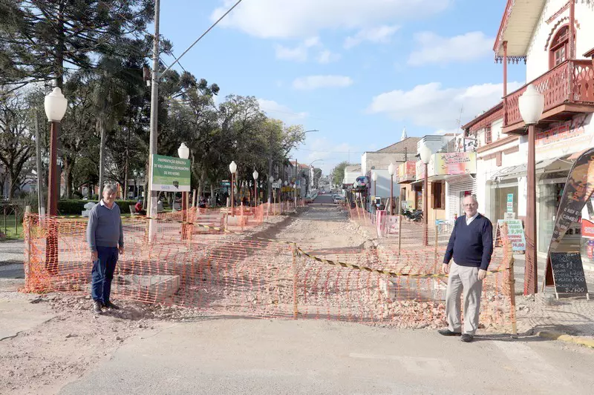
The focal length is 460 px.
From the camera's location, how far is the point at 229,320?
580cm

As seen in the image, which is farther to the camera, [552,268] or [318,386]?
[552,268]

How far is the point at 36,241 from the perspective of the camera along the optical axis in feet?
25.8

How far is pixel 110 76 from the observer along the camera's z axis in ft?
87.1

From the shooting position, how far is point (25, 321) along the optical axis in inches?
212

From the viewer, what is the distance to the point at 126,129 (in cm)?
3784

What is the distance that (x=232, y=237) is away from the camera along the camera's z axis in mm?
16828

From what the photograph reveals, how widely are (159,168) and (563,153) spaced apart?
10980 millimetres

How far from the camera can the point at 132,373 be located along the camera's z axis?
3.98 metres

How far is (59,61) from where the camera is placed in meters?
24.7

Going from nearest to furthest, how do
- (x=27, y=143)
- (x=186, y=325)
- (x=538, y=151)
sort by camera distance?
1. (x=186, y=325)
2. (x=538, y=151)
3. (x=27, y=143)

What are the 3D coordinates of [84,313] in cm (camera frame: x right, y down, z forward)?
(-267, 146, 576)

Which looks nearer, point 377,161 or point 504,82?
point 504,82

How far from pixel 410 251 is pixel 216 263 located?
580cm

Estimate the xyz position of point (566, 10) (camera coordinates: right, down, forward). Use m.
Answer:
(7.07, -4.93, 12.04)

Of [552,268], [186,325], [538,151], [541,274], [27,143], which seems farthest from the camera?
[27,143]

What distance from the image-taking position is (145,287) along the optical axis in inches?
276

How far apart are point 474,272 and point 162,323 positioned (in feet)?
12.3

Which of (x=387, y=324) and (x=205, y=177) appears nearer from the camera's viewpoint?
(x=387, y=324)

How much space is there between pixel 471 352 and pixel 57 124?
7.29 m

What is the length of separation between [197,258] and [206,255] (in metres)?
0.64

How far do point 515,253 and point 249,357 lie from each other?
10.3 meters

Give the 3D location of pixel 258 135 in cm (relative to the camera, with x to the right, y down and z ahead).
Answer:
(-347, -556, 4084)
